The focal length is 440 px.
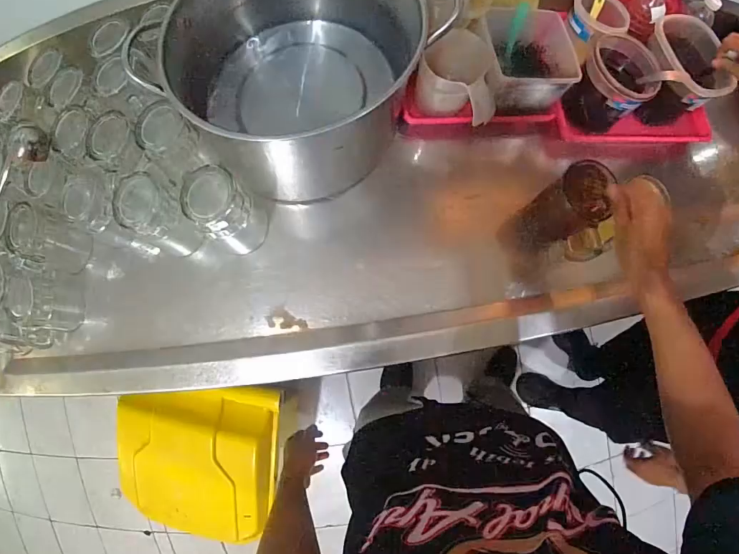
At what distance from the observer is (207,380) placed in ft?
2.017

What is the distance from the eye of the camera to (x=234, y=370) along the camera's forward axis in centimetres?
61.8

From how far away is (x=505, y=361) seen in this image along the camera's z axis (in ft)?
4.673

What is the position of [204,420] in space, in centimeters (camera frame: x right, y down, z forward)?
(-36.2, 30.2, 86.2)

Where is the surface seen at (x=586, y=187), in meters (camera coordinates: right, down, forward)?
(0.272, -0.113, 0.500)

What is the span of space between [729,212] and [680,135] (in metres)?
0.198

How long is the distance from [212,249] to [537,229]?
20.05 inches

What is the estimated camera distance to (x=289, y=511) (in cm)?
59.3

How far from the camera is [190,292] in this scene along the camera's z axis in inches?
25.21

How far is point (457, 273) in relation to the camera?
102.6cm

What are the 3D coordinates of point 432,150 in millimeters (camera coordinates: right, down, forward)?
(116, -240, 807)

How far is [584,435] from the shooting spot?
4.340 feet

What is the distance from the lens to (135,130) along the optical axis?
512 millimetres

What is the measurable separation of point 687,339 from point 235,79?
70.3 cm

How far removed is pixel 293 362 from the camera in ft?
2.029

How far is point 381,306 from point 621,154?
19.95 inches
